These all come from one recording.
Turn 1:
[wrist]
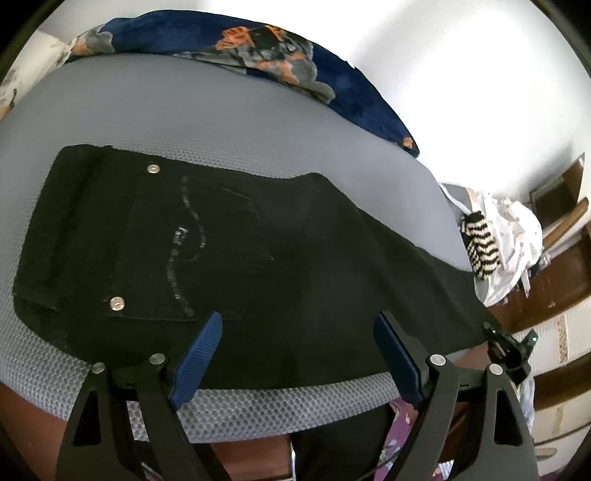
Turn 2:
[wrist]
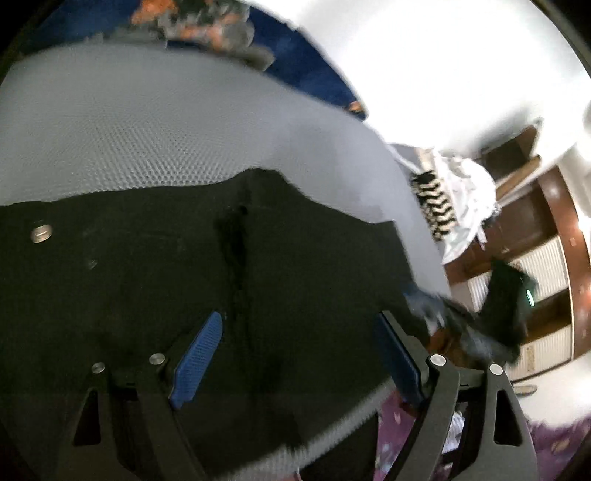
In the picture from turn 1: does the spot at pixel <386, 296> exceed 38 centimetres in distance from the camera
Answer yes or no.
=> no
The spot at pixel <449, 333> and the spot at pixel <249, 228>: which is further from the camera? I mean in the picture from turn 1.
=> Of the spot at pixel <449, 333> and the spot at pixel <249, 228>, the one farther from the camera is the spot at pixel <449, 333>.
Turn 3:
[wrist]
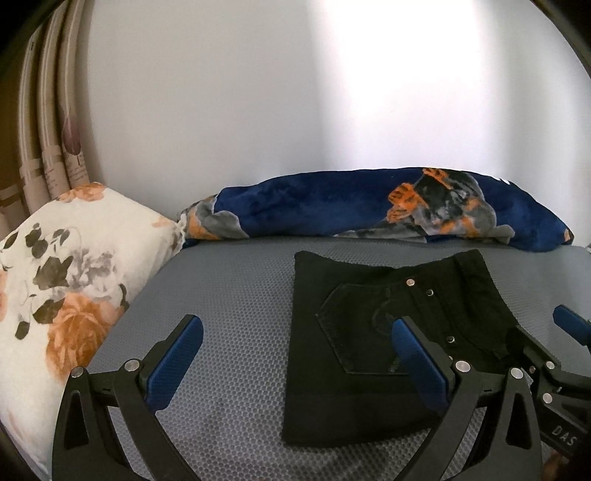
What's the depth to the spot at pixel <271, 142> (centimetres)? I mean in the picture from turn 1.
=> The image puts the spot at pixel <271, 142> at a depth of 30.4 centimetres.
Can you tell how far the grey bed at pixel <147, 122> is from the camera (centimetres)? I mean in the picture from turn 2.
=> The distance from the camera to the grey bed at pixel <147, 122> comes out to 16.9 centimetres.
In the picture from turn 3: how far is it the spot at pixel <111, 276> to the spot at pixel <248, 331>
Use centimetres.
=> The distance separating the spot at pixel <111, 276> and the spot at pixel <248, 331> is roughly 26.6 centimetres.
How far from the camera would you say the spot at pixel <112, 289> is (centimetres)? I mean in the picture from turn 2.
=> From the lens, the spot at pixel <112, 289> is about 9.9 centimetres away.
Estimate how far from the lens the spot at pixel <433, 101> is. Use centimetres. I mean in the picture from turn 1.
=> Measured from the camera, the spot at pixel <433, 101> is 50.3 centimetres away.
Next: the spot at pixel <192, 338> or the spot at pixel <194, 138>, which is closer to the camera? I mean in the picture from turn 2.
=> When the spot at pixel <192, 338> and the spot at pixel <194, 138> are compared by distance to the camera, the closer is the spot at pixel <192, 338>.
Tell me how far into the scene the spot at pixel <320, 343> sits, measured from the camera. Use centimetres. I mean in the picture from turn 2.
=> The spot at pixel <320, 343> is at a depth of 18.1 centimetres.
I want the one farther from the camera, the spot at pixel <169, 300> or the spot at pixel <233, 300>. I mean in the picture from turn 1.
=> For the spot at pixel <169, 300> versus the spot at pixel <233, 300>, the deeper object is the spot at pixel <233, 300>.
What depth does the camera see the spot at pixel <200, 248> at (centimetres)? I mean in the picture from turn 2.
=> The camera is separated from the spot at pixel <200, 248> by 15.3 centimetres.
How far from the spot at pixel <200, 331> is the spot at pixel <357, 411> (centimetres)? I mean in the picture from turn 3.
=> The spot at pixel <357, 411> and the spot at pixel <200, 331> sit about 13.7 centimetres from each other.
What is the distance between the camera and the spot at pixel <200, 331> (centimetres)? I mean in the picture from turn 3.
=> Measured from the camera, the spot at pixel <200, 331> is 10.4 centimetres away.
